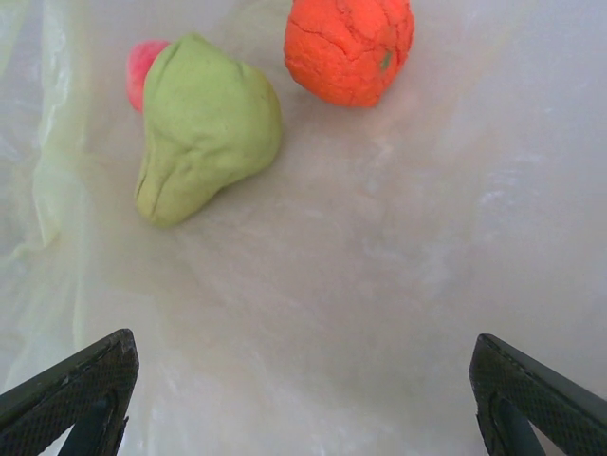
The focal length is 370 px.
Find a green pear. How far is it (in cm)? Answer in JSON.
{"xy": [204, 124], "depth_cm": 15.4}
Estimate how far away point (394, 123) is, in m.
0.196
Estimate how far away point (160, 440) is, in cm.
16.5
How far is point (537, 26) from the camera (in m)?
0.201
